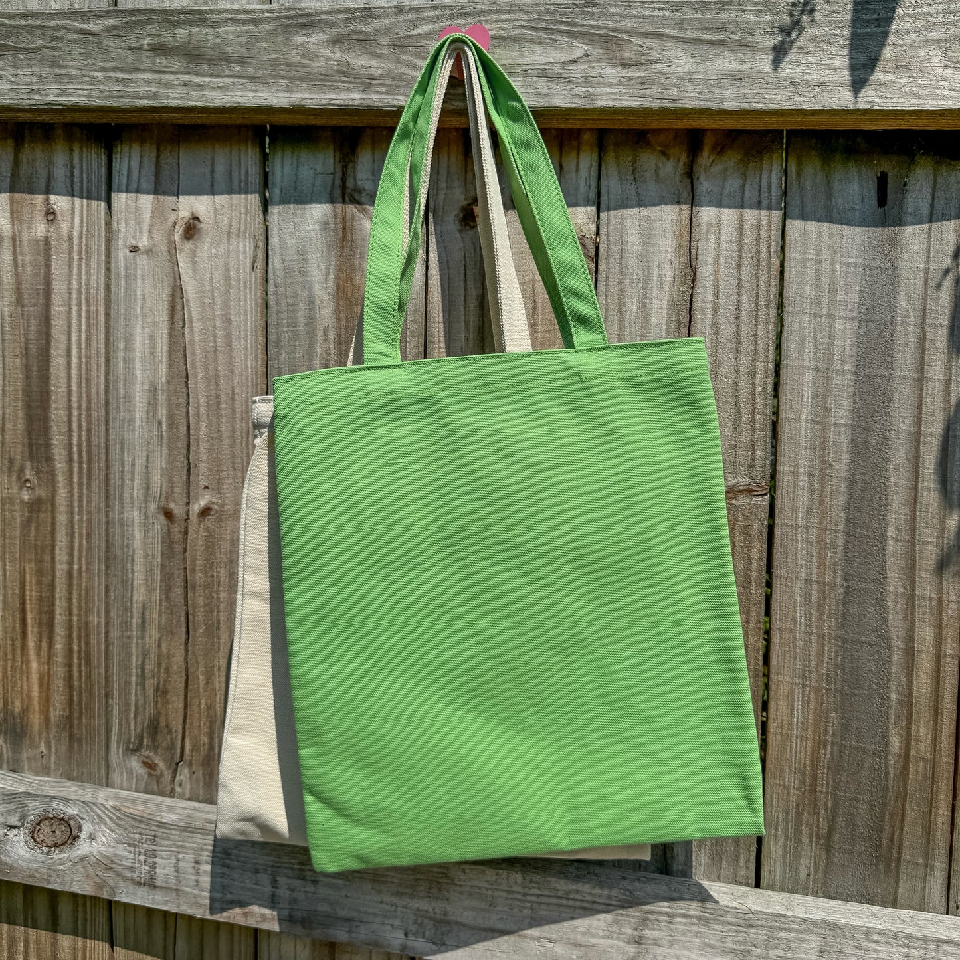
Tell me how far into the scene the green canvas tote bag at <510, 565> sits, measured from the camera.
849 mm.

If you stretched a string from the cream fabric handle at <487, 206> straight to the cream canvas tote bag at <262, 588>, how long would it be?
381 mm.

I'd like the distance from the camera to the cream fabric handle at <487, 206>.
883 mm.

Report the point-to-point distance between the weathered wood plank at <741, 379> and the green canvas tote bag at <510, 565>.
278 mm.

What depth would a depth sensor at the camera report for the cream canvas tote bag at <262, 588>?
898 mm.

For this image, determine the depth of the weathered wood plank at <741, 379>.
932 mm.

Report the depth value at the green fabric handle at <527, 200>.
874 mm.

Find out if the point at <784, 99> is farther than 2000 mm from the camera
No.

